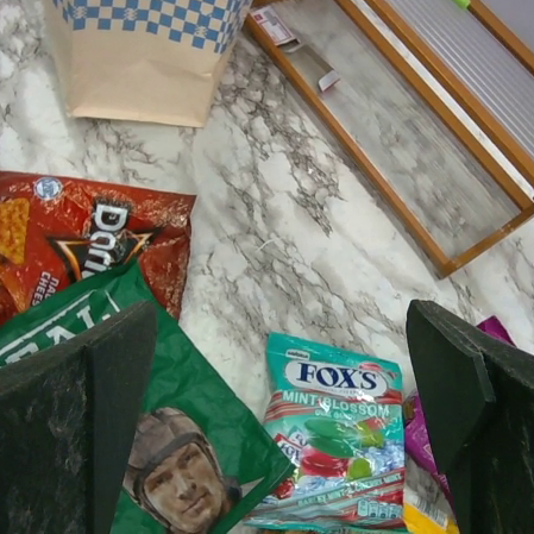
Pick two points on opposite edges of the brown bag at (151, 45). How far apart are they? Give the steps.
Actual size ≈ 18.3 cm
Edge pixels: (51, 45), (232, 45)
Size in the image = 232 - 51 = 181 px
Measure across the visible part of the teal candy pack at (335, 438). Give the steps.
Actual size ≈ 11.8 cm
Edge pixels: (267, 430), (403, 446)
Size in the image = √((403 - 267)² + (446 - 430)²) = 137 px
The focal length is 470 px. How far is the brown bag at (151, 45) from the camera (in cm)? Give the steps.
Distance = focal length × actual size / size in the image = 470 × 18.3 / 181 = 47.5 cm
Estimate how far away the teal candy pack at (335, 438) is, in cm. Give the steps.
Distance = focal length × actual size / size in the image = 470 × 11.8 / 137 = 40.5 cm
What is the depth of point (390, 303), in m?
0.521
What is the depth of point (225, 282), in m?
0.486
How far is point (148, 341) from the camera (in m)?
0.138
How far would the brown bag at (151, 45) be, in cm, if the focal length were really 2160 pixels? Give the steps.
Distance = focal length × actual size / size in the image = 2160 × 18.3 / 181 = 218.4 cm
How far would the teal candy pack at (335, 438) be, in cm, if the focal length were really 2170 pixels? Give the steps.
Distance = focal length × actual size / size in the image = 2170 × 11.8 / 137 = 186.9 cm
